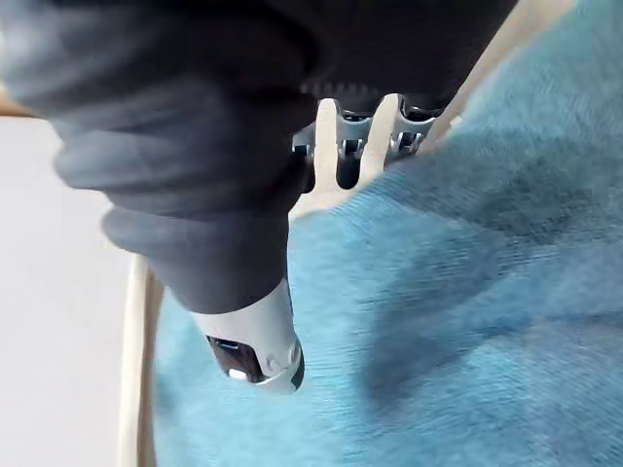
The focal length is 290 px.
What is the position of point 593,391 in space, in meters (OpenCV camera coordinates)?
(0.115, 0.058, 0.114)

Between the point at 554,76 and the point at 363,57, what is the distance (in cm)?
15.9

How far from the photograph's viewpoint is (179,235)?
0.063 metres

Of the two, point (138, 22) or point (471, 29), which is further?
point (471, 29)

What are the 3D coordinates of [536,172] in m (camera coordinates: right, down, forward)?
(0.123, -0.038, 0.155)

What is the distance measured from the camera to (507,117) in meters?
0.164

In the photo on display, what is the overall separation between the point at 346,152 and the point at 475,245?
0.084m

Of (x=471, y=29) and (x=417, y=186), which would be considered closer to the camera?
(x=471, y=29)

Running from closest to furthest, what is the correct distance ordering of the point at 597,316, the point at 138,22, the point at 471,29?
the point at 138,22, the point at 471,29, the point at 597,316

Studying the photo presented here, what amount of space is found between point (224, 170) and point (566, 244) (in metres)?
0.174

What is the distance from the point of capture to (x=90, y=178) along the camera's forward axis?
5.3 cm

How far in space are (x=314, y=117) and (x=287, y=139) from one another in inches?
0.68

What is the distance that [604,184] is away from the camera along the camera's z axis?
0.142m

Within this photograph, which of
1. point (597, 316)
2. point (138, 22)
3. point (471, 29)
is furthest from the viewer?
point (597, 316)

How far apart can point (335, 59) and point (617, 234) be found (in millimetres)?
162

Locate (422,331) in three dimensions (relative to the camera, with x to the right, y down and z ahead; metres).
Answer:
(0.061, 0.044, 0.151)

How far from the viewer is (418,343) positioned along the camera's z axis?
0.149 m

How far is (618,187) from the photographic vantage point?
135mm

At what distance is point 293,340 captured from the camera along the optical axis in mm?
97

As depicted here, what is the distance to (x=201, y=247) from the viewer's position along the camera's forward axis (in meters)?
0.065

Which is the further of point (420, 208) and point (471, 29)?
point (420, 208)

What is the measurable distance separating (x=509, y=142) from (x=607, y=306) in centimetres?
9.2

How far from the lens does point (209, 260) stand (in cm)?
6.8
